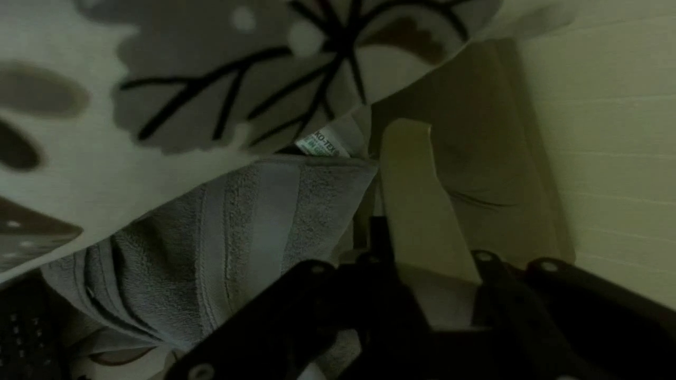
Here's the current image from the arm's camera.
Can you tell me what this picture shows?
It is a dim close-up of dark gripper parts near a grey towel, a pale cloth printed with tree-like shapes, and a pale surface on the right.
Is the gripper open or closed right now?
It is hard to tell for sure, because the dark gripper parts blend together in the dim light.
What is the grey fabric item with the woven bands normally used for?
It looks like a towel, which is normally used for drying things off.
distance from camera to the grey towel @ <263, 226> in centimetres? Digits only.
25.8
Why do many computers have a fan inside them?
The fan moves air through the computer to keep its parts from overheating.
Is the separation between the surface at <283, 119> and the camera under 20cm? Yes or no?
yes
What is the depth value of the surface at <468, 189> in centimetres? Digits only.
38.3
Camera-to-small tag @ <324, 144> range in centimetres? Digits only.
26.0
